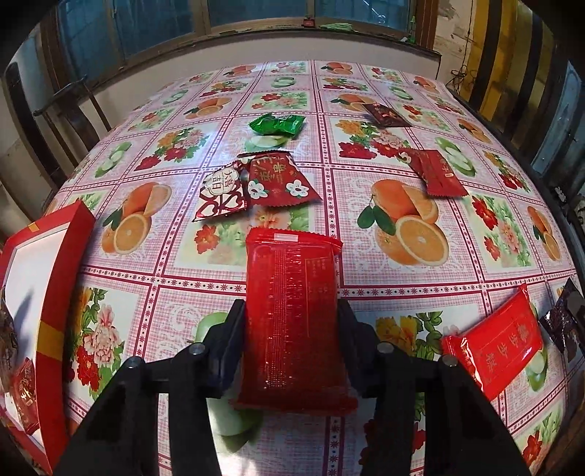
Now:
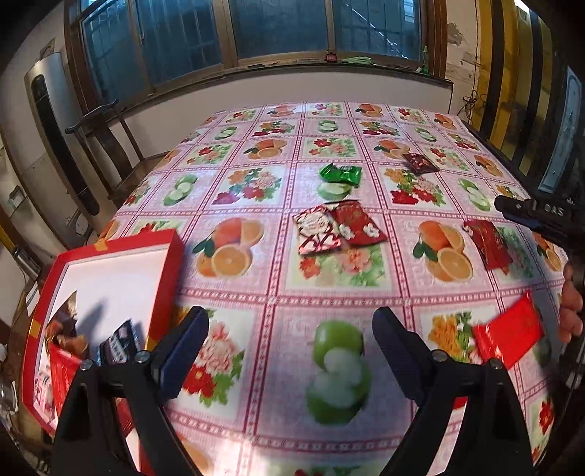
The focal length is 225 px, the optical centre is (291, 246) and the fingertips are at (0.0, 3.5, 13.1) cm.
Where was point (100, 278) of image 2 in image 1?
[35, 260]
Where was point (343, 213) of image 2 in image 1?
[259, 166]
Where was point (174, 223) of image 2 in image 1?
[97, 195]
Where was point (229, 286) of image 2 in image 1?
[122, 263]
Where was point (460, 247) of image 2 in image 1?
[431, 216]
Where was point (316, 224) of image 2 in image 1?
[222, 182]
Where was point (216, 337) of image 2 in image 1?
[103, 322]
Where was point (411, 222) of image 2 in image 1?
[362, 180]
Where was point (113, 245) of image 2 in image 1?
[41, 225]
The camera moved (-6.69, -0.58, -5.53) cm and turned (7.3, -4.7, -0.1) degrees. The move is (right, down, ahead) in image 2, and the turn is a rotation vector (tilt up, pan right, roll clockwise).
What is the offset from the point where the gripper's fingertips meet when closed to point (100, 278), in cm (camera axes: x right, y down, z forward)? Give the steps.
Match in image 1: (35, 260)
Lens distortion: too large to triangulate
Depth ~ 21.4 cm
Right of the camera ~ -25.0 cm
Down from the camera ~ 4.2 cm
From the fingertips = (right, down, depth) - fingertips = (-25.0, 4.2, 21.4) - (0.0, 3.5, 13.1) = (-25.0, 0.7, 8.3) cm
Between the fingers? no
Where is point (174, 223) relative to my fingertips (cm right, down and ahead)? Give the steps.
Match in image 1: (97, 195)
Lens distortion: too large to triangulate
Depth ~ 28.2 cm
Right of the camera ~ -16.3 cm
Down from the camera ~ -3.1 cm
From the fingertips = (right, down, depth) - fingertips = (-16.3, -3.1, 28.2) - (0.0, 3.5, 13.1) = (-16.3, -6.6, 15.1) cm
Between the fingers? no
